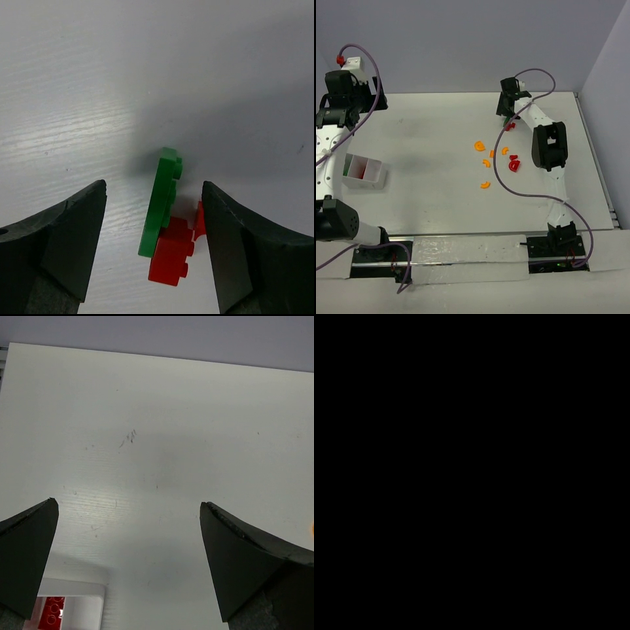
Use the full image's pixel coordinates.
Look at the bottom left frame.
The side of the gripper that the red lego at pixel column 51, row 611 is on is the left.
